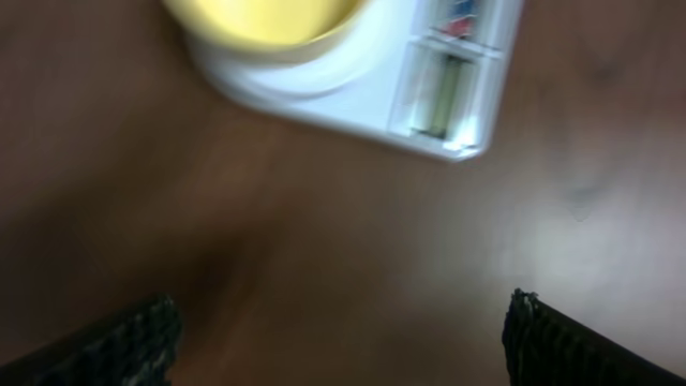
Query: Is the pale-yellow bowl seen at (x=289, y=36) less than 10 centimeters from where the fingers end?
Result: No
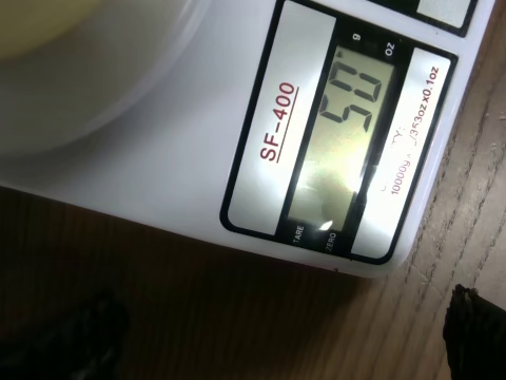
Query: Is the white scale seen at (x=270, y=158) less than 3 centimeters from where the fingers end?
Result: No
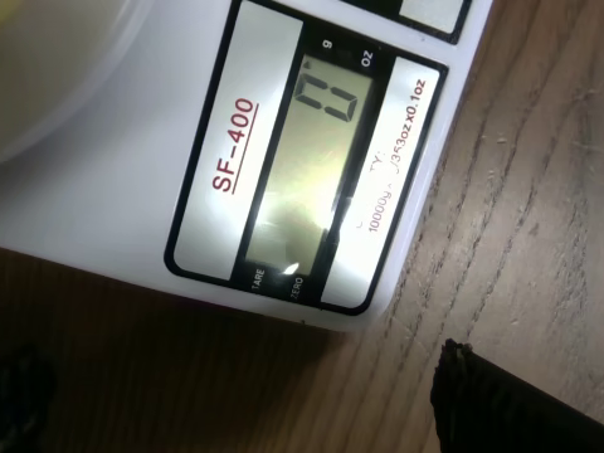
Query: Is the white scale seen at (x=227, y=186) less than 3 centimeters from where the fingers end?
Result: No
